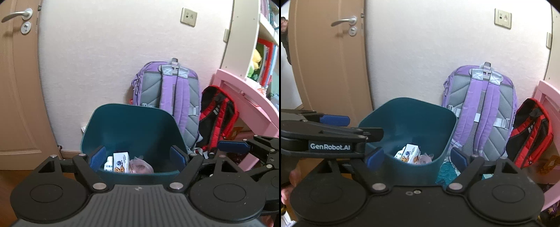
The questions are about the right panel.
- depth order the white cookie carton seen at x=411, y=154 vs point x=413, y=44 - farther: point x=413, y=44
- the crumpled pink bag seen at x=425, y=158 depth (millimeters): 461
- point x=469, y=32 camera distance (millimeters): 447
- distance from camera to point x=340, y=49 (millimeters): 564
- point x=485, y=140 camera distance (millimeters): 446
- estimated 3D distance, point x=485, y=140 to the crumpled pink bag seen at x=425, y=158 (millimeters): 240
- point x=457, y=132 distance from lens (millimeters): 496
